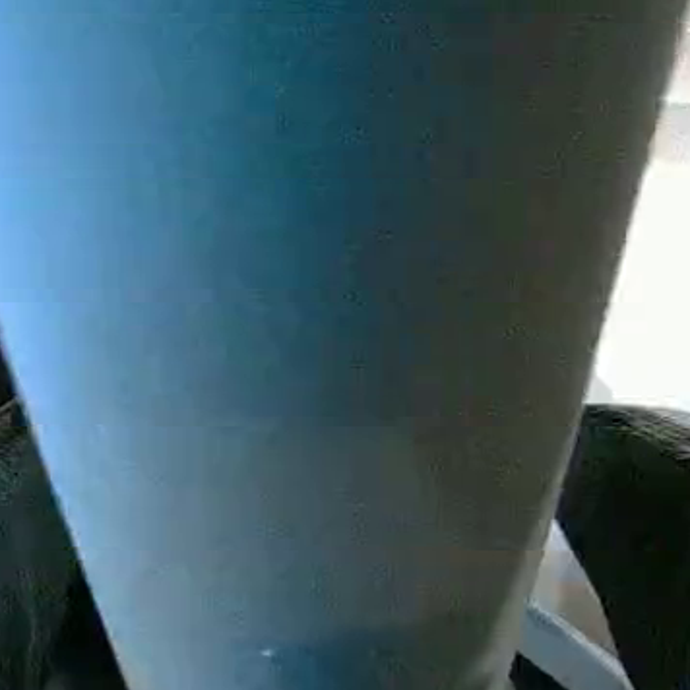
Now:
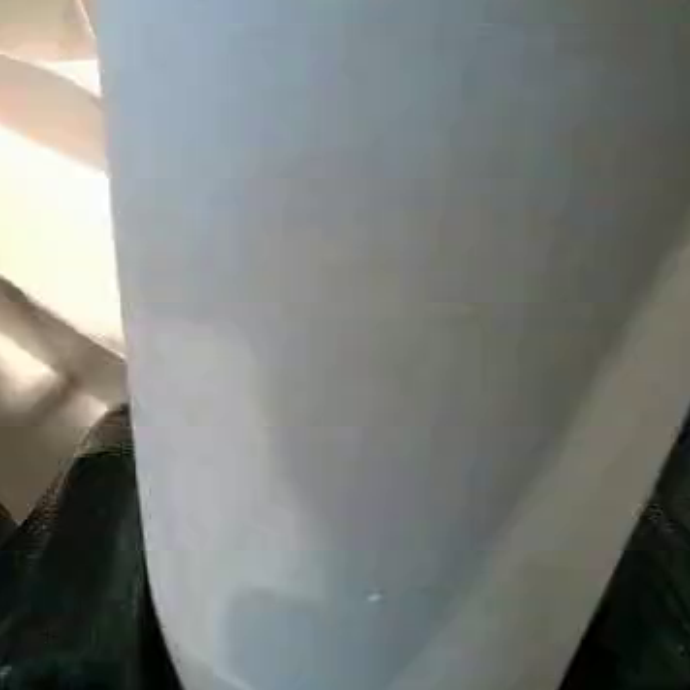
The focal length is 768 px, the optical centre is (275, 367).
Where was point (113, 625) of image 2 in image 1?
on the gripper
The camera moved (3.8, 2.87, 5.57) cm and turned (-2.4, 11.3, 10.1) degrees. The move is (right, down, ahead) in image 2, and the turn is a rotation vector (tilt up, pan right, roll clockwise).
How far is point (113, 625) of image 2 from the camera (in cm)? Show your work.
In image 1: it moves with the camera, so can't triangulate
Estimated depth ≈ 6.6 cm
